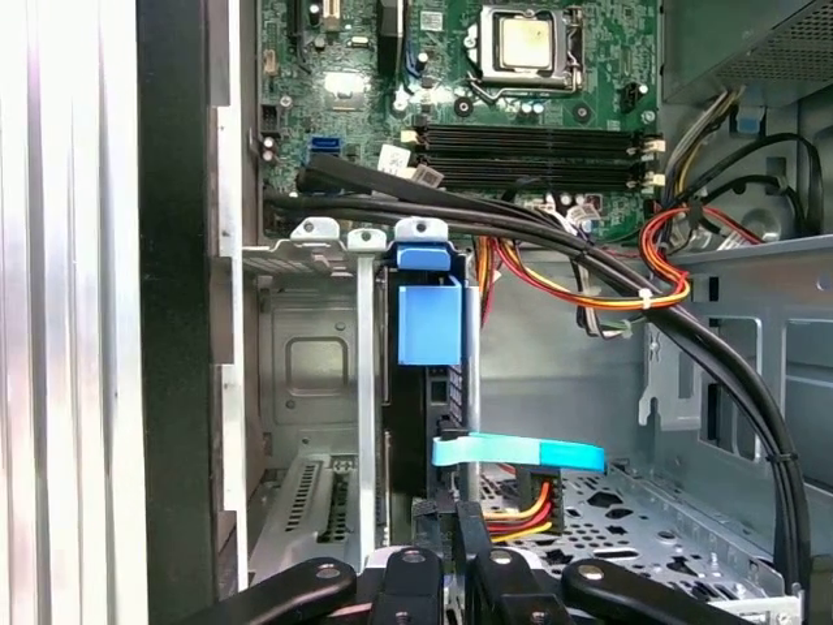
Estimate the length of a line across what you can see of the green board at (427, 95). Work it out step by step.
Physical size ≈ 24.3 cm
Endpoints: (260, 95), (655, 95)
Size in the image = 655 - 260 = 395 px
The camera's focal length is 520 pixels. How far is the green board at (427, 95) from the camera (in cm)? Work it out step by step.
Distance = focal length * physical size / size in the image = 520 * 24.3 / 395 = 32.0 cm
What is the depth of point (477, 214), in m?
0.242
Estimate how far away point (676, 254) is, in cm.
31.3
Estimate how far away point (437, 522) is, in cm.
15.3
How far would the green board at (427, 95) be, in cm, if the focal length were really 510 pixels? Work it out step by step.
Distance = focal length * physical size / size in the image = 510 * 24.3 / 395 = 31.4 cm
